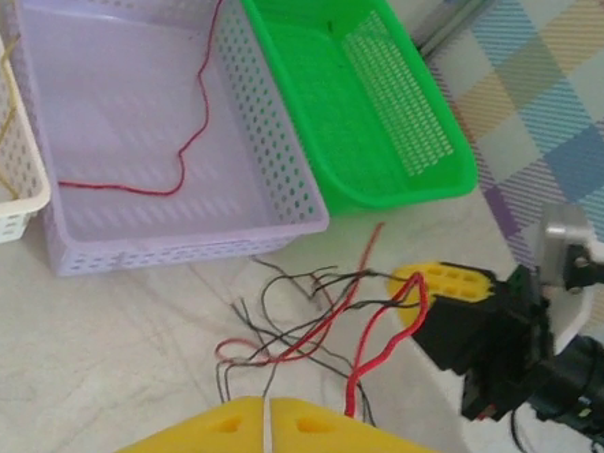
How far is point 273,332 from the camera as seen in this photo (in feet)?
1.74

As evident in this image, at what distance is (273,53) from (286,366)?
1.070 ft

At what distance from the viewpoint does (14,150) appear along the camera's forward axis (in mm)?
409

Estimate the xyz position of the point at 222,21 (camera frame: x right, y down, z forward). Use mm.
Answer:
(-97, -247, 637)

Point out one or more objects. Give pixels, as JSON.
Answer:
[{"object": "thin red wire", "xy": [355, 374]}]

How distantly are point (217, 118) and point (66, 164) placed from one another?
0.19m

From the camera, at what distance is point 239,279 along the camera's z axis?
0.54 metres

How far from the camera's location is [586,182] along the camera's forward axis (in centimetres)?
81.7

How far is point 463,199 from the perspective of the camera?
0.83 meters

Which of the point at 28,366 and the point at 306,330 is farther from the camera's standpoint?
the point at 306,330

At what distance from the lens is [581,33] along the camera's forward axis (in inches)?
32.07

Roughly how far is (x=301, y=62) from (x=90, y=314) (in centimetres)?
47.3

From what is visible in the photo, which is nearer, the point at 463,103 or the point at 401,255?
the point at 401,255

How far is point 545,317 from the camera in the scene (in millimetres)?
342

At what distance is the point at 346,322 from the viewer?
0.59 metres

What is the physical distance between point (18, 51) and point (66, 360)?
0.856ft

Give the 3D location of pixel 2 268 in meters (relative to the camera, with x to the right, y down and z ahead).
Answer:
(-0.241, 0.034, 0.414)
